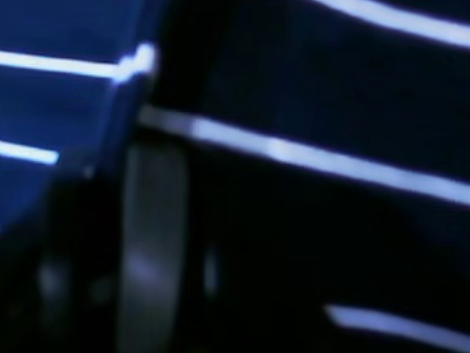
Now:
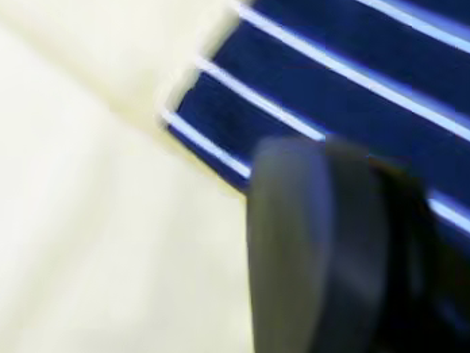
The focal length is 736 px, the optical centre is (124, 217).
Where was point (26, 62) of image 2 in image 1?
out of view
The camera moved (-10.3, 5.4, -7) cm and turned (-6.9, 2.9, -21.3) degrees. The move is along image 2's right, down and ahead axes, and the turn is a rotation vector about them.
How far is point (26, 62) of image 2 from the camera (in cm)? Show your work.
Same point in image 1: out of view, so can't triangulate
Depth by eye ≈ 36.3 cm
